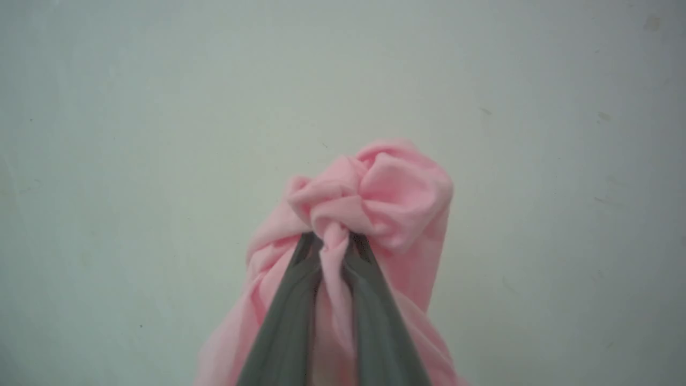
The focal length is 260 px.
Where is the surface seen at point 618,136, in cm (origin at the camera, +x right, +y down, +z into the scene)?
(28.3, -5.0, 25.8)

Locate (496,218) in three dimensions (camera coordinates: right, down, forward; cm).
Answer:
(18.1, 4.0, 30.9)

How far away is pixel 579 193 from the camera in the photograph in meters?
0.28

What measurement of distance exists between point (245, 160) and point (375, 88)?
157 millimetres

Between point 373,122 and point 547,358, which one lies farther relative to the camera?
point 547,358

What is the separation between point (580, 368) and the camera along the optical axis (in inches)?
12.29

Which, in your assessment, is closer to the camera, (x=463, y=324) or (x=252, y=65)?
(x=252, y=65)

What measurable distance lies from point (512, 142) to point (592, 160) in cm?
8.4

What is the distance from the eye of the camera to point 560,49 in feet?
0.85

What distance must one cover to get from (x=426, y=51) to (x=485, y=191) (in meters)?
0.17

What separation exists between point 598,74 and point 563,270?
216mm

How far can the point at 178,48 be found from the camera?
303mm

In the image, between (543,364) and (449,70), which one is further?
(543,364)

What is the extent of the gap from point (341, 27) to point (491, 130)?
0.19m

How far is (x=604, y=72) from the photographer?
254 mm

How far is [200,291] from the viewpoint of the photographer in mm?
257

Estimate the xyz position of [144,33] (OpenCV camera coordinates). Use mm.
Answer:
(-240, -184, 310)

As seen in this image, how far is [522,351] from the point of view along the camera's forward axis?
311mm

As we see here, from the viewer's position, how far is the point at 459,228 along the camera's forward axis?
32.2cm

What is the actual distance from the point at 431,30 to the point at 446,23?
0.057 ft

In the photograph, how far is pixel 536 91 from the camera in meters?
0.27
